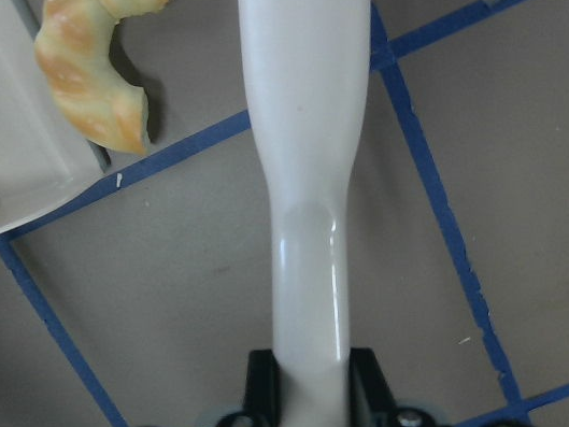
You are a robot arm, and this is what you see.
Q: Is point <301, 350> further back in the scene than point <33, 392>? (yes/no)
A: No
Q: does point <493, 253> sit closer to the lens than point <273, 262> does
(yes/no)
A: No
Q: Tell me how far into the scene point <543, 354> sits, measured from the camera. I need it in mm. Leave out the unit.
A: 309
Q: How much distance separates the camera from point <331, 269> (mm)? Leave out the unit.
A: 145
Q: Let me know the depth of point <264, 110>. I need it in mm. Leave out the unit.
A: 146
